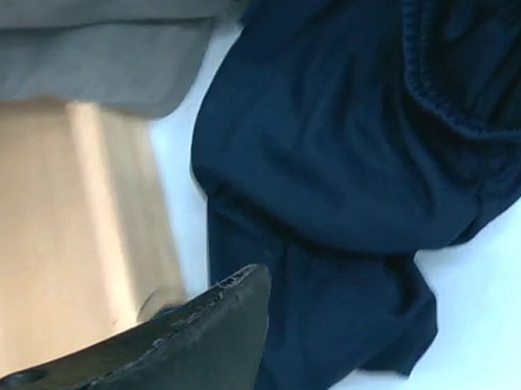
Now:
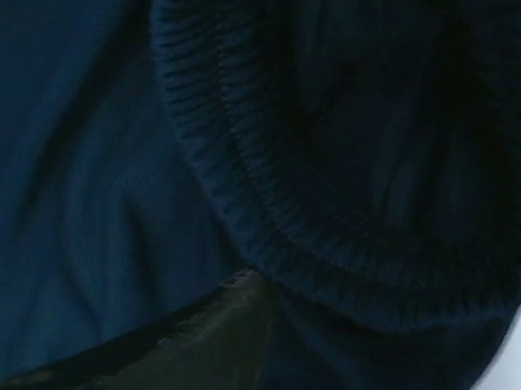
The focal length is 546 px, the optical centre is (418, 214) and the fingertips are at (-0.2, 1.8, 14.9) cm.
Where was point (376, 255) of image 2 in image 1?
[467, 120]
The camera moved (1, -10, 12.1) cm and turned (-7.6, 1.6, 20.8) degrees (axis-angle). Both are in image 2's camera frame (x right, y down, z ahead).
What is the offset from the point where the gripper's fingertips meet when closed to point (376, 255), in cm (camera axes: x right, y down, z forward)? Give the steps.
Match in image 1: (467, 120)
Lens distortion: small
Without the rotation = (467, 120) rotated by (7.6, -1.6, -20.8) degrees = (402, 36)
Shift in y = 36 − 255 = -219 px
Pixels from centre = 36 − 214 = -178 px
Depth = (focal length × move down − pixels from centre × move ahead) / shift = (546 × (-10) − (-178) × 12.1) / (-219) = (-5460 − (-2153.8)) / (-219) = -3306.2 / (-219) = 15.1 cm
Right of the camera = (x − centre x) × depth / focal length = (376 − 418) × 15.1 / 546 = -1.2 cm
Down from the camera = (y − centre y) × depth / focal length = (255 − 214) × 15.1 / 546 = 1.1 cm
From the fingertips = (right, down, depth) − fingertips = (-1.2, 1.1, 15.1) − (-0.2, 1.8, 14.9) = (-1.0, -0.7, 0.2) cm
Between the fingers? maybe
